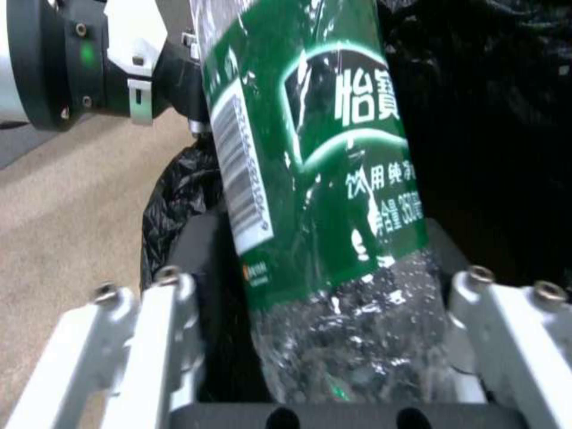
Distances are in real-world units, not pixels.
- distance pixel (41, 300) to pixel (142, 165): 0.27 meters
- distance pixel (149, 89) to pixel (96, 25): 0.04 meters
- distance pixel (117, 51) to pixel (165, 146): 0.55 meters
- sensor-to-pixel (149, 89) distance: 0.18 meters
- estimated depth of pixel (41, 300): 0.55 meters
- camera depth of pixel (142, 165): 0.66 meters
